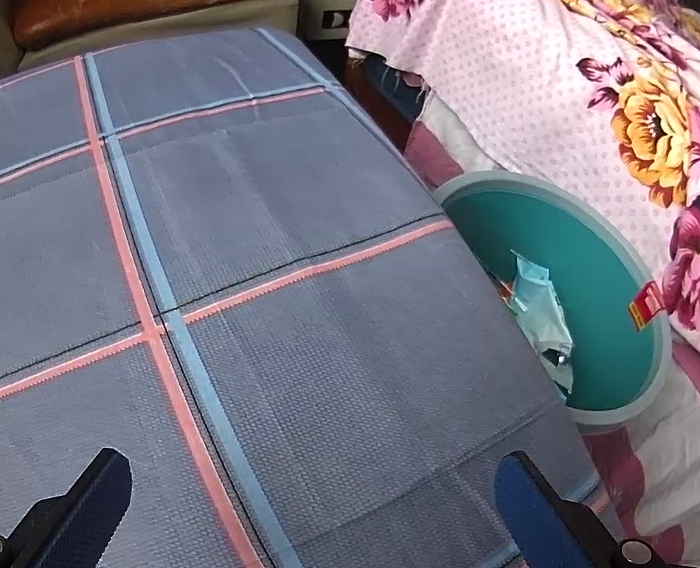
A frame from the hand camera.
Query: Where along the depth axis is the point at (690, 323), counting from the camera? Tell me briefly.
Result: Around 31.0 centimetres.
Query: Determine whether the checked tablecloth at pixel (43, 266) is located at a distance greater than 8 centimetres from the camera. Don't guess: give "N/A" if it isn't shown.
Result: Yep.
Query: depth from camera for the point at (90, 240)
Answer in a sentence.
Result: Its depth is about 20.6 centimetres.
